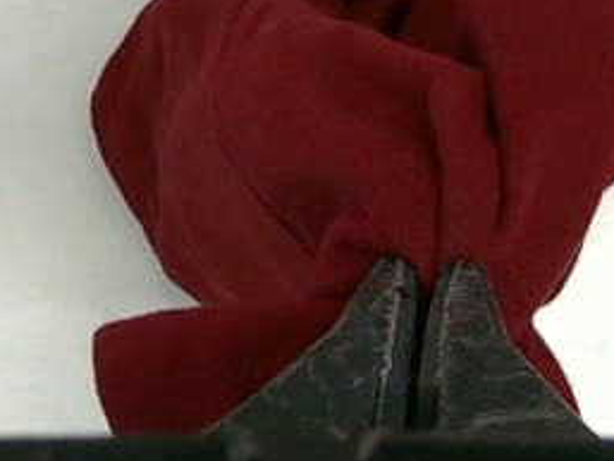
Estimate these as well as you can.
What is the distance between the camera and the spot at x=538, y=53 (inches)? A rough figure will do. About 7 in.
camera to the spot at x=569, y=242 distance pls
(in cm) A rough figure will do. About 15 cm.
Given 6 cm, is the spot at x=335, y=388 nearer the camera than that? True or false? False.
